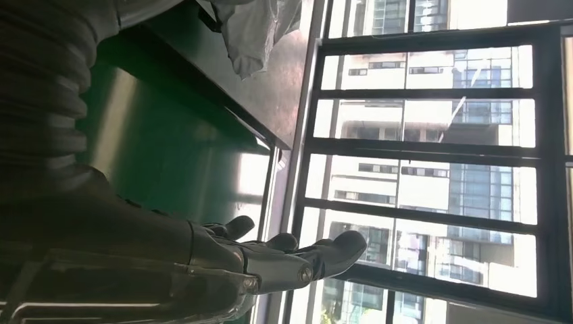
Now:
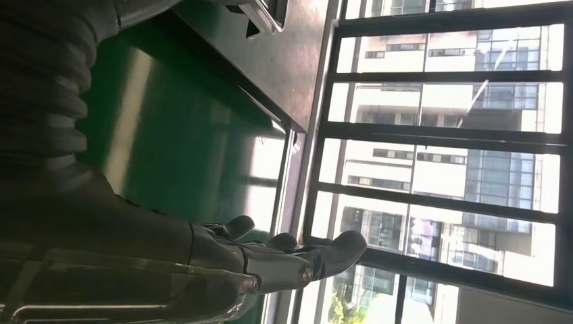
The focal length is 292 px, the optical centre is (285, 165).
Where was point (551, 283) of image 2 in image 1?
[534, 294]
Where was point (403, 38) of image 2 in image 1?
[384, 56]
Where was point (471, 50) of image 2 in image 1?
[449, 68]
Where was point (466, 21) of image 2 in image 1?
[443, 41]
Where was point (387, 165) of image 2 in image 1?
[373, 179]
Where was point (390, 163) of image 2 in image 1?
[375, 177]
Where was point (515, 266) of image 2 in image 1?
[500, 277]
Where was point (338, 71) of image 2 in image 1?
[323, 88]
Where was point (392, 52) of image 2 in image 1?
[375, 69]
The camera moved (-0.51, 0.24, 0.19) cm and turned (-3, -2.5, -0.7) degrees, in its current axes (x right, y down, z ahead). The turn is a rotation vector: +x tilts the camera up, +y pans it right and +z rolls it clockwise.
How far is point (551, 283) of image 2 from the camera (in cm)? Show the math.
Match in image 1: (534, 294)
Lens distortion: small
Corrected for the turn = (534, 294) rotated by (3, 2.5, 0.7) degrees = (549, 284)
Parallax in x = 549 - 551 = -2 px, too small to triangulate
Depth by eye: about 213.8 cm
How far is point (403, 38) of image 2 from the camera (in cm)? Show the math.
Match in image 1: (384, 56)
Lens distortion: small
Corrected for the turn = (384, 56) rotated by (3, 2.5, 0.7) degrees = (402, 38)
Parallax in x = 402 - 403 = -1 px, too small to triangulate
Depth by eye: about 300.4 cm
